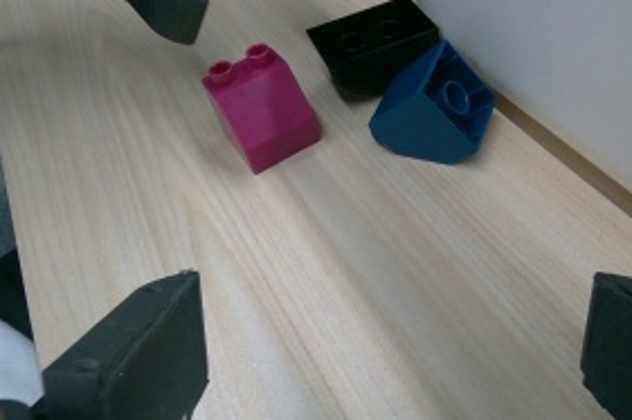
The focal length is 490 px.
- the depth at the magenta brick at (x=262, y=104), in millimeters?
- Along the camera's viewing axis, the magenta brick at (x=262, y=104) is 187 mm out.
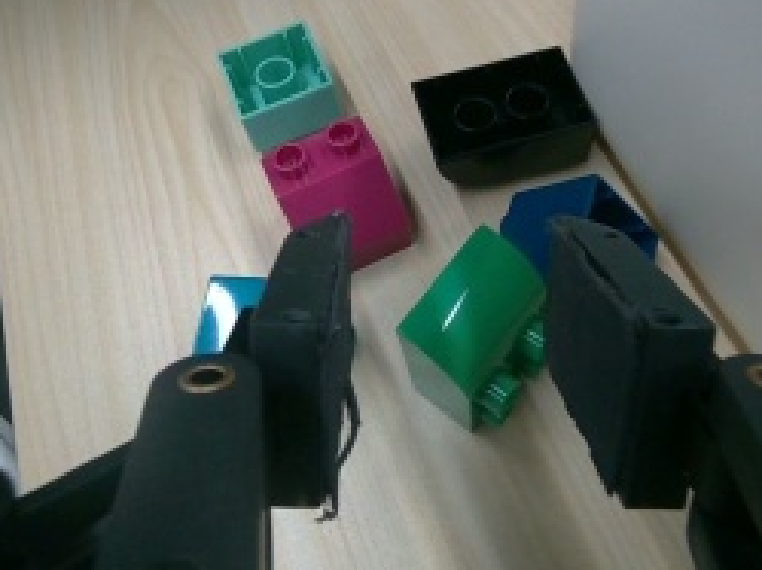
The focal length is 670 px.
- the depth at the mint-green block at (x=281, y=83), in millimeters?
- Along the camera's viewing axis, the mint-green block at (x=281, y=83) is 213 mm out.
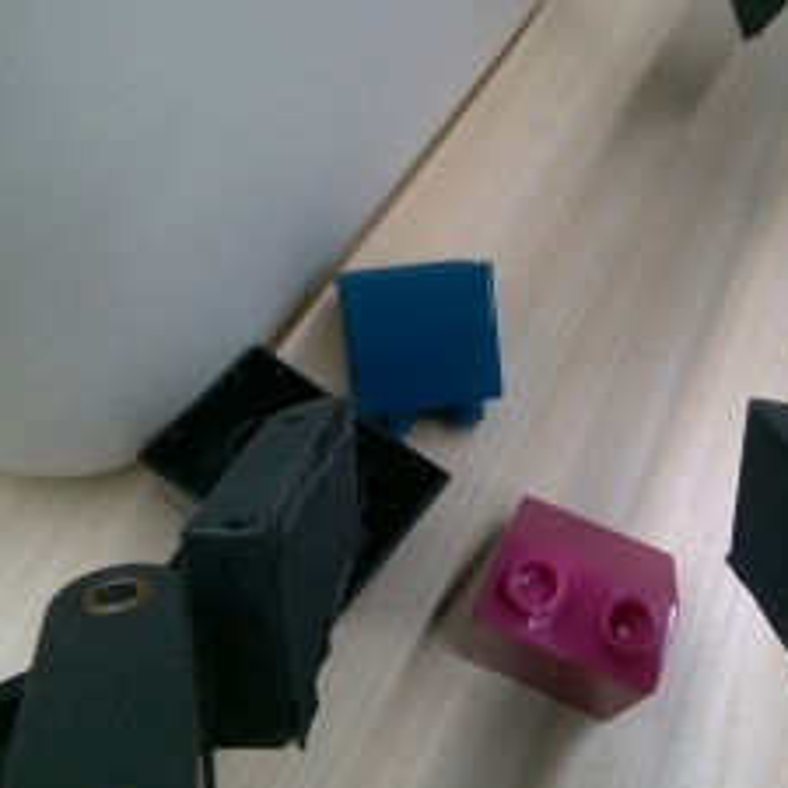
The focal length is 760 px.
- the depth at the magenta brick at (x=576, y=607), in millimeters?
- Along the camera's viewing axis, the magenta brick at (x=576, y=607) is 125 mm out.
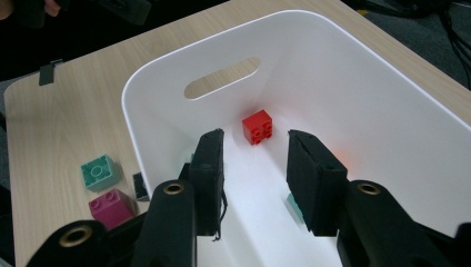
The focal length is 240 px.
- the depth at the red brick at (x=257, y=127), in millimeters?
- Along the camera's viewing axis, the red brick at (x=257, y=127) is 284 mm out.
